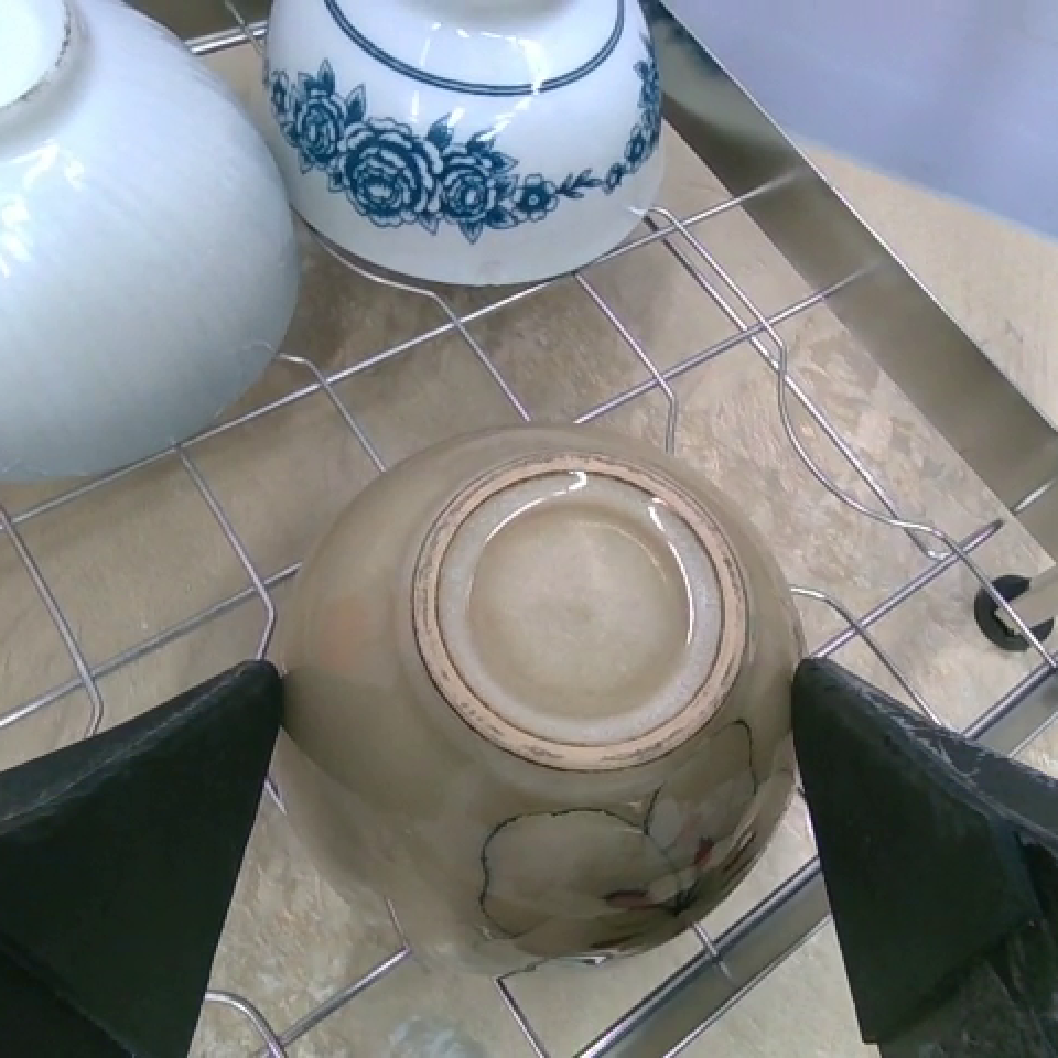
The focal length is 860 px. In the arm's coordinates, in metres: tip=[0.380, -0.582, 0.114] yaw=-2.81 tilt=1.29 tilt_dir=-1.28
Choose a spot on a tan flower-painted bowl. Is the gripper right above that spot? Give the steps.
Tan flower-painted bowl: pixel (538, 651)
Going straight down, the gripper lands at: (534, 680)
Gap right in the picture: about -0.002 m
Gap up in the picture: about -0.002 m
Picture right, in the arm's axes = (cos(yaw), sin(yaw)) = (cos(-2.81), sin(-2.81)) = (-0.946, -0.326)
Picture up, in the arm's axes = (-sin(yaw), cos(yaw)) = (0.326, -0.946)
Move = gap right * picture right + gap up * picture up = -0.002 * (-0.946, -0.326) + (-0.002) * (0.326, -0.946) = (0.001, 0.003) m
New position = tip + move = (0.380, -0.582) + (0.001, 0.003) = (0.381, -0.579) m
Distance to move = sqrt(0.001^2 + 0.003^2) = 0.003 m
Lined up (within 0.02 m)? 0.003 < 0.02, so yes
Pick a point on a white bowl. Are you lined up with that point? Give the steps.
White bowl: pixel (82, 241)
Going straight down, the gripper lands at: (534, 680)
Gap right in the picture: about -0.089 m
Gap up in the picture: about 0.077 m
Picture right, in the arm's axes = (cos(yaw), sin(yaw)) = (cos(-2.81), sin(-2.81)) = (-0.946, -0.326)
Picture up, in the arm's axes = (-sin(yaw), cos(yaw)) = (0.326, -0.946)
Move = gap right * picture right + gap up * picture up = -0.089 * (-0.946, -0.326) + 0.077 * (0.326, -0.946) = (0.109, -0.044) m
New position = tip + move = (0.380, -0.582) + (0.109, -0.044) = (0.489, -0.626) m
Distance to move = sqrt(0.109^2 + (-0.044)^2) = 0.118 m
Lined up (within 0.02 m)? 0.118 >= 0.02, so no
